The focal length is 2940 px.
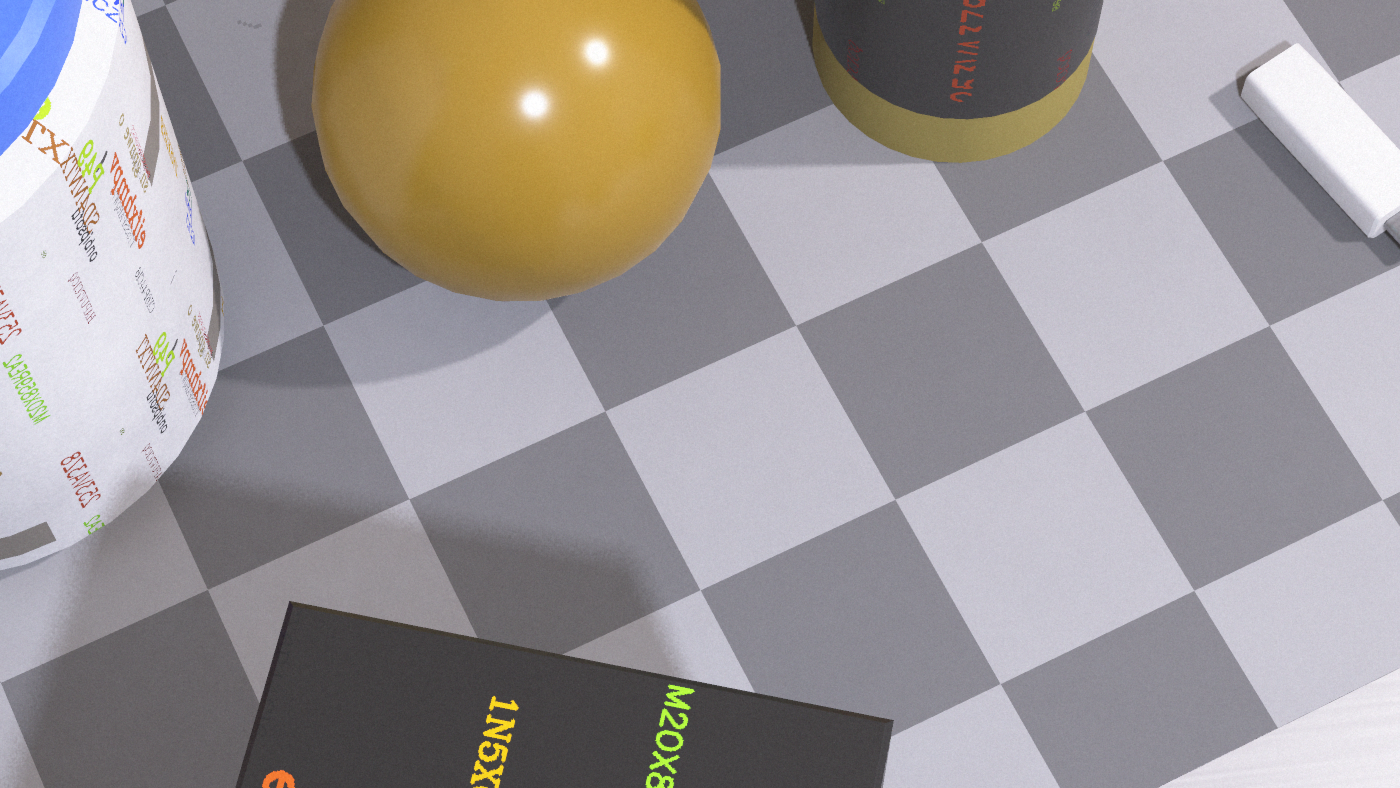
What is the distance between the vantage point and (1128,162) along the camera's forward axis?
51.3 cm

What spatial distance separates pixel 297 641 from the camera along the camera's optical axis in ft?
1.05

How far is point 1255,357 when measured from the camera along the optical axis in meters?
0.50

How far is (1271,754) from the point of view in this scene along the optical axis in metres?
0.47

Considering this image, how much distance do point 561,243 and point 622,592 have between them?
60 millimetres

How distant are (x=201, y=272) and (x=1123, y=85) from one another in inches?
6.53

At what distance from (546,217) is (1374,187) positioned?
146 mm

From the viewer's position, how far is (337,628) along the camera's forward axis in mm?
321

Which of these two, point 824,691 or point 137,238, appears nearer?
point 137,238

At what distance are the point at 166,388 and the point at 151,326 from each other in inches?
0.74

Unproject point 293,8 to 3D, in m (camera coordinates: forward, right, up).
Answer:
(0.527, -0.073, 0.069)

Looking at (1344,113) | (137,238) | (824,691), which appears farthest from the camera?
(1344,113)

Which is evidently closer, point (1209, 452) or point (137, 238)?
point (137, 238)

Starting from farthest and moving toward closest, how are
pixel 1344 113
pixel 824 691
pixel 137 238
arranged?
pixel 1344 113, pixel 824 691, pixel 137 238

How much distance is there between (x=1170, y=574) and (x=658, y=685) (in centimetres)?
18.1

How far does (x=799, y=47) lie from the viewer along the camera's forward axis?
523 mm

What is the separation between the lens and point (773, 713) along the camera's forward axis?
1.040ft

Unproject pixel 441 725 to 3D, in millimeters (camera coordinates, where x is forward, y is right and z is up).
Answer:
(317, -28, -36)

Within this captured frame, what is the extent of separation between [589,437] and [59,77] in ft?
0.41

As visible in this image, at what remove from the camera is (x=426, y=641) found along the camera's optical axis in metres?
0.32

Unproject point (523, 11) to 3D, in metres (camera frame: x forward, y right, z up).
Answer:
(0.449, -0.027, 0.058)

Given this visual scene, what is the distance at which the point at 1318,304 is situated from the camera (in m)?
0.50
